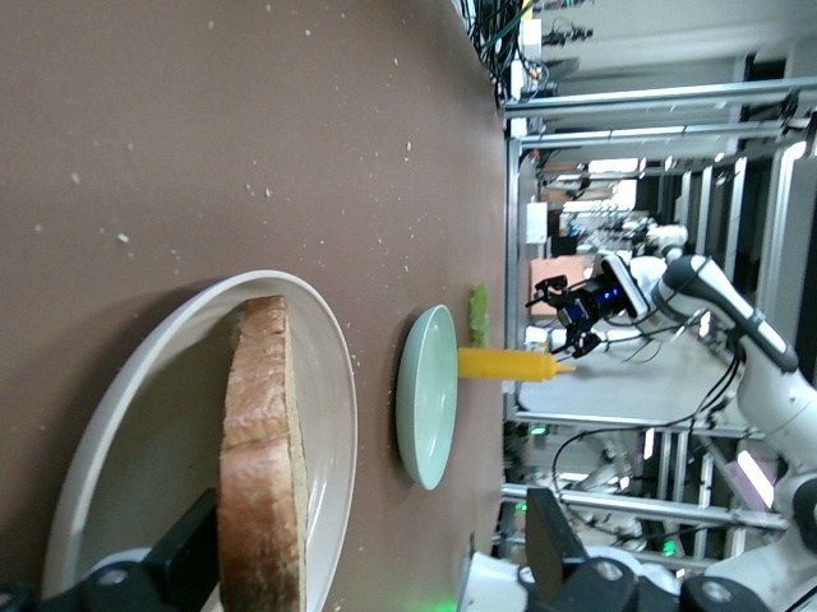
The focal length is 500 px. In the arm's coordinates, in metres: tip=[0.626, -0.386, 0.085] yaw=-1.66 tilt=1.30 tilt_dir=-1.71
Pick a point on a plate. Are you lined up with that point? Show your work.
Plate: pixel (155, 420)
Going straight down, the gripper lands at: (171, 470)
Error right in the picture ~ -0.005 m
Error up in the picture ~ 0.022 m
Picture right, in the arm's axes = (cos(yaw), sin(yaw)) = (cos(-1.66), sin(-1.66)) = (-0.089, -0.996)
Picture up, in the arm's axes = (-sin(yaw), cos(yaw)) = (0.996, -0.089)
Move = error right * picture right + error up * picture up = -0.005 * (-0.089, -0.996) + 0.022 * (0.996, -0.089) = (0.022, 0.003) m
New position = tip + move = (0.626, -0.386) + (0.022, 0.003) = (0.648, -0.383) m
Length of the move = sqrt(0.022**2 + 0.003**2) = 0.022 m
Lined up (within 0.02 m)? 0.022 >= 0.02, so no
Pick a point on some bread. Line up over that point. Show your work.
Bread: pixel (262, 446)
Going straight down, the gripper lands at: (171, 470)
Error right in the picture ~ -0.038 m, ignoring height (the point only appears right of the landing spot because of the viewpoint)
Error up in the picture ~ 0.032 m
Picture right, in the arm's axes = (cos(yaw), sin(yaw)) = (cos(-1.66), sin(-1.66)) = (-0.089, -0.996)
Picture up, in the arm's axes = (-sin(yaw), cos(yaw)) = (0.996, -0.089)
Move = error right * picture right + error up * picture up = -0.038 * (-0.089, -0.996) + 0.032 * (0.996, -0.089) = (0.035, 0.035) m
New position = tip + move = (0.626, -0.386) + (0.035, 0.035) = (0.661, -0.351) m
Length of the move = sqrt(0.035**2 + 0.035**2) = 0.049 m
Lined up before the move (within 0.02 m)? 0.049 >= 0.02, so no
